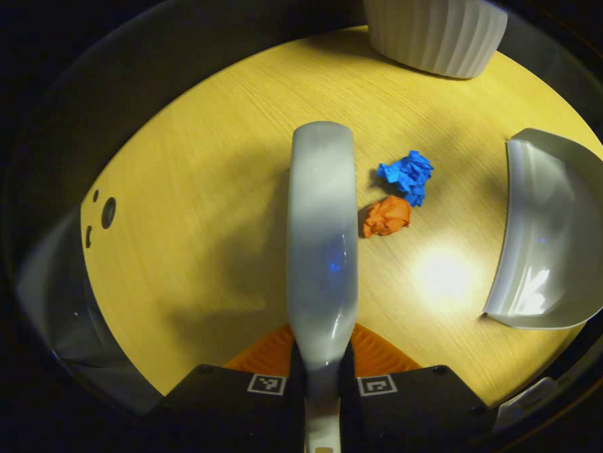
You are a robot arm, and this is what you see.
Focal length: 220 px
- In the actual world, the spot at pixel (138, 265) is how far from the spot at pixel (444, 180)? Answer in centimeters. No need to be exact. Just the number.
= 36
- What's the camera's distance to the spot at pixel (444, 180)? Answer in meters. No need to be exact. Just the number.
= 0.16
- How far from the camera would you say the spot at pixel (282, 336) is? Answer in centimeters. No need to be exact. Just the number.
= 11
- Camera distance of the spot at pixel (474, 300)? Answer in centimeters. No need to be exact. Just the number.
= 15
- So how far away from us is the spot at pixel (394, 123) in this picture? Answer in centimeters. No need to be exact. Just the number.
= 18
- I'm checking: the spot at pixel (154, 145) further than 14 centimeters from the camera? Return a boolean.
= true
